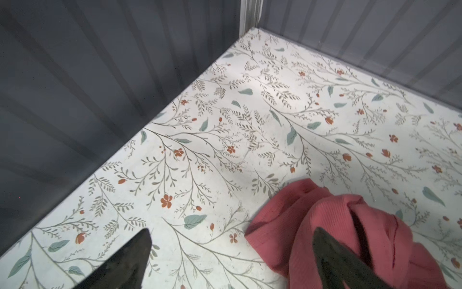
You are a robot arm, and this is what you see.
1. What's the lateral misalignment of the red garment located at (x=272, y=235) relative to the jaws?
right: 5.5 centimetres
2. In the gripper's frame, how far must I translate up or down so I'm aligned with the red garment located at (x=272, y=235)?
down: 10.6 centimetres
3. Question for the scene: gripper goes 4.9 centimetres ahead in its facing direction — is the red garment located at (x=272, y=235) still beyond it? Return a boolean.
true
